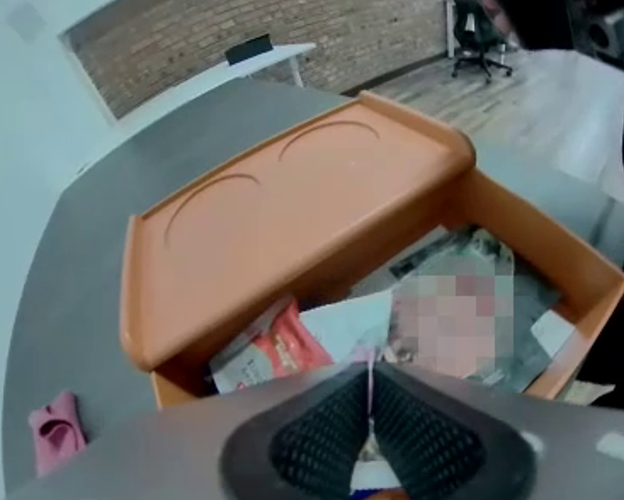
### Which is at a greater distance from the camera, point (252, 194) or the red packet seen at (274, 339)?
Point (252, 194).

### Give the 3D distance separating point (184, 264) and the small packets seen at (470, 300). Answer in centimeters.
Approx. 17.8 centimeters.

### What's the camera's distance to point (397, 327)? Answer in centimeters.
Approx. 14.2 centimeters.

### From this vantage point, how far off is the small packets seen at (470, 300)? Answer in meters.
Approx. 0.135 meters.

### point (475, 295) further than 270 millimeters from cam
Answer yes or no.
No.

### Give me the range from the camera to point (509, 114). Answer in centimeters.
Approx. 130.0 centimeters.

